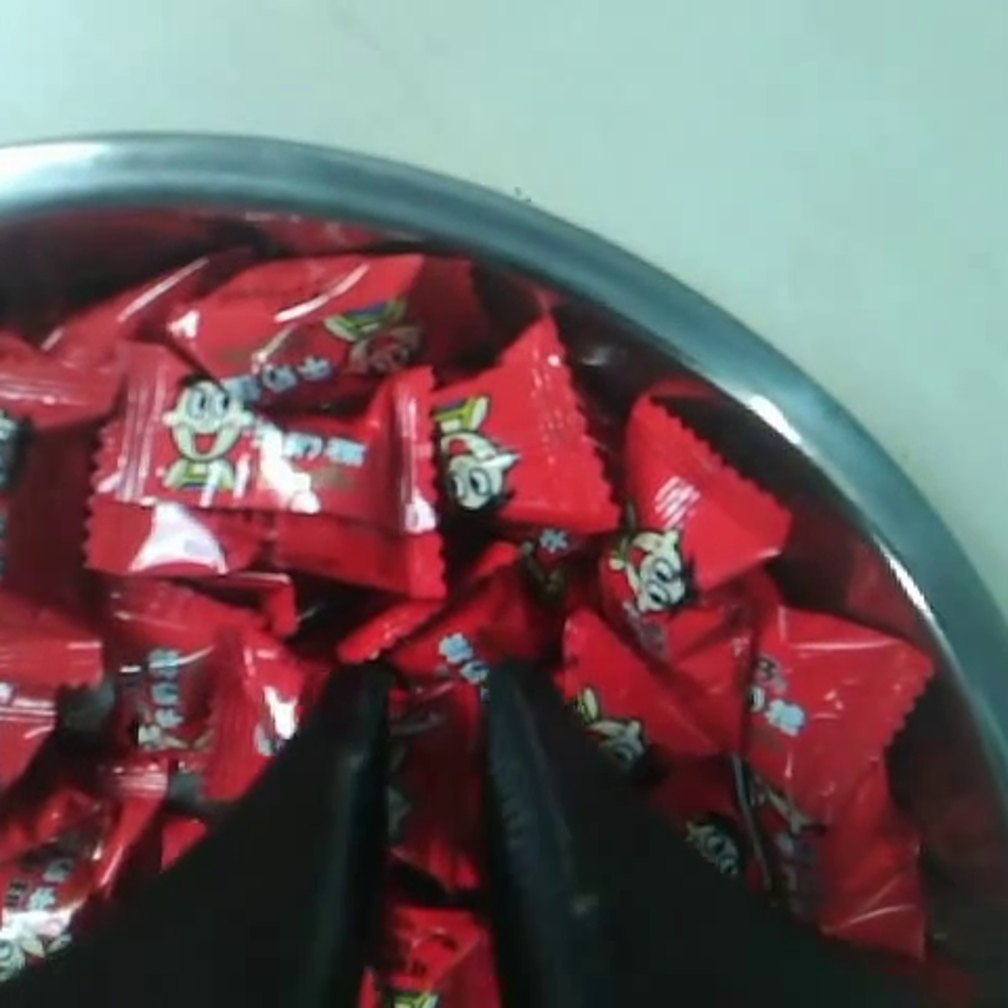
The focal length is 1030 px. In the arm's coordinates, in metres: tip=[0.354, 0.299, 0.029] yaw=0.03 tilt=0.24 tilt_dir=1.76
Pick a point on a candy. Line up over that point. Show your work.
Candy: at (519, 460)
Where the gripper would land: (445, 663)
Gap right in the picture ≈ 0.009 m
Gap up in the picture ≈ 0.030 m
Picture right, in the arm's axes = (cos(yaw), sin(yaw)) = (cos(0.03), sin(0.03)) = (1.000, 0.030)
Picture up, in the arm's axes = (-sin(yaw), cos(yaw)) = (-0.030, 1.000)
Move = gap right × picture right + gap up × picture up = 0.009 × (1.000, 0.030) + 0.030 × (-0.030, 1.000) = (0.008, 0.030) m
Target = tip + move = (0.354, 0.299) + (0.008, 0.030) = (0.362, 0.329) m
Distance to move = √(0.008² + 0.030²) = 0.031 m
Lined up before the move (within 0.02 m)? 0.031 ≥ 0.02, so no
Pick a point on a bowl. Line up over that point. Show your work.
Bowl: at (34, 229)
Where the gripper would land: (445, 663)
Gap right in the picture ≈ -0.051 m
Gap up in the picture ≈ 0.058 m
Picture right, in the arm's axes = (cos(yaw), sin(yaw)) = (cos(0.03), sin(0.03)) = (1.000, 0.030)
Picture up, in the arm's axes = (-sin(yaw), cos(yaw)) = (-0.030, 1.000)
Move = gap right × picture right + gap up × picture up = -0.051 × (1.000, 0.030) + 0.058 × (-0.030, 1.000) = (-0.053, 0.056) m
Target = tip + move = (0.354, 0.299) + (-0.053, 0.056) = (0.301, 0.355) m
Distance to move = √((-0.053)² + 0.056²) = 0.077 m
Lined up before the move (within 0.02 m)? 0.077 ≥ 0.02, so no
